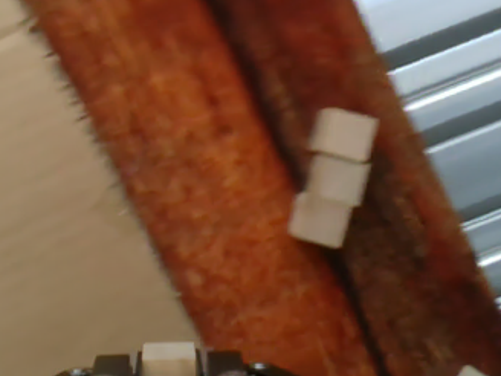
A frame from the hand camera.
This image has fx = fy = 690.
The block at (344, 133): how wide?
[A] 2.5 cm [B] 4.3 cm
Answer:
A
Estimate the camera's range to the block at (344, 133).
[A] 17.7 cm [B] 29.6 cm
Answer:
B
